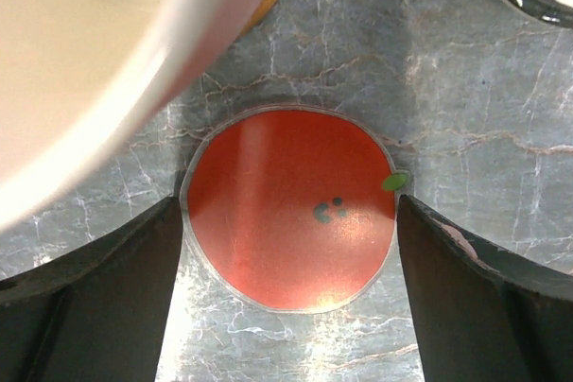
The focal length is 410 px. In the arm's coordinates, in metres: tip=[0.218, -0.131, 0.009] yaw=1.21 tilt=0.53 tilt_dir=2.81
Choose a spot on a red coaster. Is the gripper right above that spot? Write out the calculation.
Red coaster: at (289, 206)
Where the gripper would land: (289, 206)
Offset right in the image ~ 0.000 m
Offset up in the image ~ 0.000 m
Image right, in the arm's axes = (cos(yaw), sin(yaw)) = (cos(1.21), sin(1.21)) = (0.353, 0.936)
Image up, in the arm's axes = (-sin(yaw), cos(yaw)) = (-0.936, 0.353)
Move = offset right * image right + offset up * image up = 0.000 * (0.353, 0.936) + 0.000 * (-0.936, 0.353) = (0.000, 0.000) m
Target = tip + move = (0.218, -0.131) + (0.000, 0.000) = (0.218, -0.131) m
Distance to move = sqrt(0.000**2 + 0.000**2) = 0.000 m
Lined up (within 0.02 m)? 0.000 < 0.02, so yes
